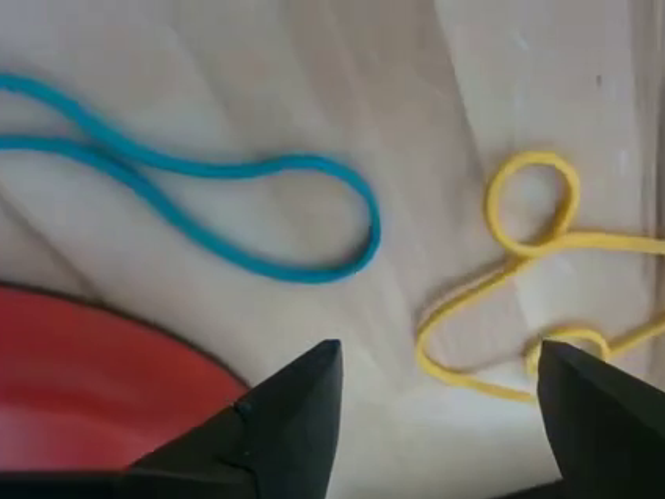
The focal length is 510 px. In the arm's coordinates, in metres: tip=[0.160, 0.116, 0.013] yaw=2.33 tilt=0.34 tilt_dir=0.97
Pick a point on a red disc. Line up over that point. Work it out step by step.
Red disc: at (54, 386)
Going straight down, the gripper lands at: (435, 287)
Offset right in the image ≈ -0.086 m
Offset up in the image ≈ -0.004 m
Image right, in the arm's axes = (cos(yaw), sin(yaw)) = (cos(2.33), sin(2.33)) = (-0.688, 0.725)
Image up, in the arm's axes = (-sin(yaw), cos(yaw)) = (-0.725, -0.688)
Move = offset right · image right + offset up · image up = -0.086 · (-0.688, 0.725) + (-0.004) · (-0.725, -0.688) = (0.062, -0.060) m
New position = tip + move = (0.160, 0.116) + (0.062, -0.060) = (0.222, 0.056) m
Distance to move = √(0.062² + (-0.060)²) = 0.086 m
Lined up before the move (within 0.02 m)? 0.086 ≥ 0.02, so no
